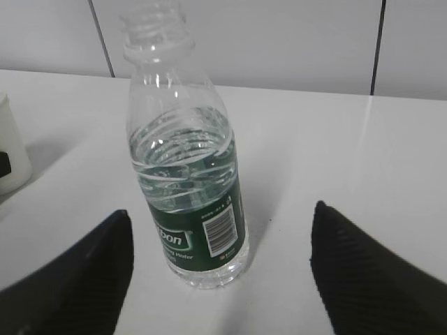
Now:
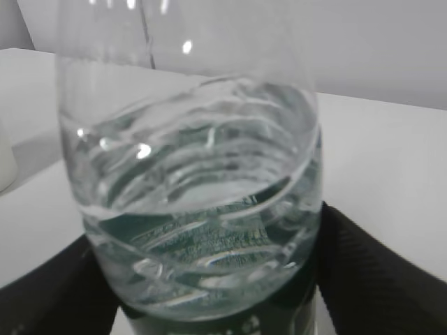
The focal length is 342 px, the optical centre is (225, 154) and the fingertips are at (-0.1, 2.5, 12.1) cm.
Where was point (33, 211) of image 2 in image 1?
[64, 188]
